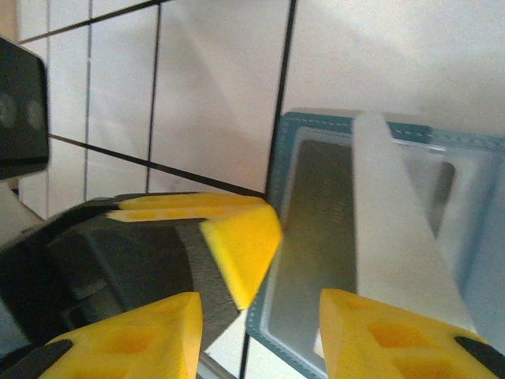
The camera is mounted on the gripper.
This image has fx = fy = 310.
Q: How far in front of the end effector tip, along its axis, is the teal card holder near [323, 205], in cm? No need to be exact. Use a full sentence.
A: In the pointing direction, the distance still to close between the jaws and the teal card holder near [323, 205] is 4cm.
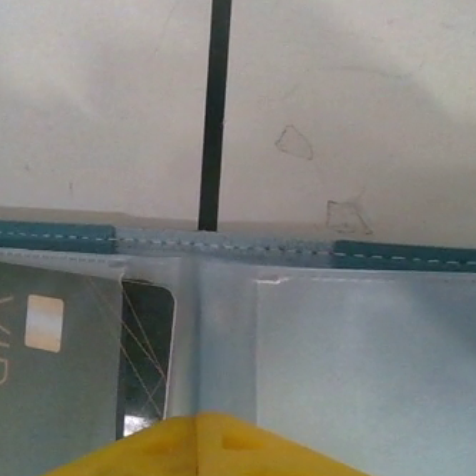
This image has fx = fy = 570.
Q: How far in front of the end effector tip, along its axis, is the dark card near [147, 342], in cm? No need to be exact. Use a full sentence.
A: In the pointing direction, the distance still to close between the jaws and the dark card near [147, 342] is 2cm.
